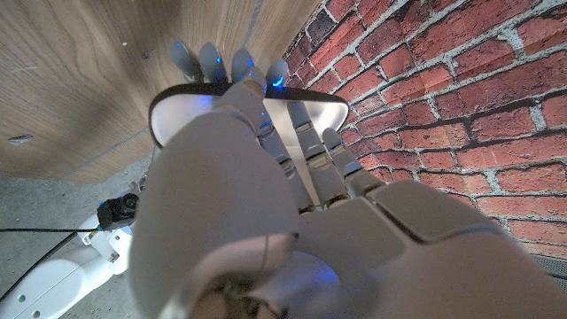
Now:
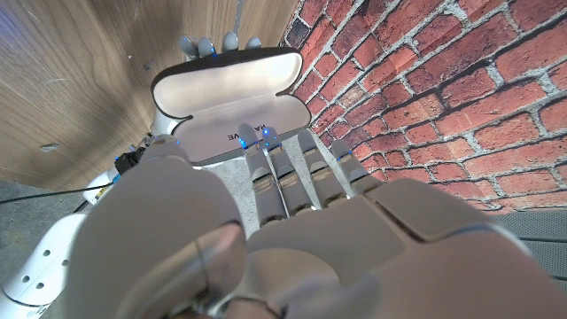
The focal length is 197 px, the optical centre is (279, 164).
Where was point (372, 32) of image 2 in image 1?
[406, 42]
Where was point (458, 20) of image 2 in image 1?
[511, 49]
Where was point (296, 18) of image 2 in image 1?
[322, 8]
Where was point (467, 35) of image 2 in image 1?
[518, 67]
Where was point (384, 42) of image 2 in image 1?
[418, 55]
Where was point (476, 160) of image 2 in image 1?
[491, 199]
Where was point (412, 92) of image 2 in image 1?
[438, 116]
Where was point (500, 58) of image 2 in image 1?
[550, 101]
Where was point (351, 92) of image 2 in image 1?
[368, 101]
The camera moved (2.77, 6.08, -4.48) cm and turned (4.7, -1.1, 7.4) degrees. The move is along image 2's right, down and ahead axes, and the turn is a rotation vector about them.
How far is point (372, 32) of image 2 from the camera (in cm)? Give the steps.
In image 1: (406, 42)
Lens distortion: small, but non-square pixels can throw off triangulation
Depth by eye ≈ 52.7 cm
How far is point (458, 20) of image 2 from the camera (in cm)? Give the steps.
In image 1: (511, 49)
Lens distortion: small, but non-square pixels can throw off triangulation
Depth by eye ≈ 40.4 cm
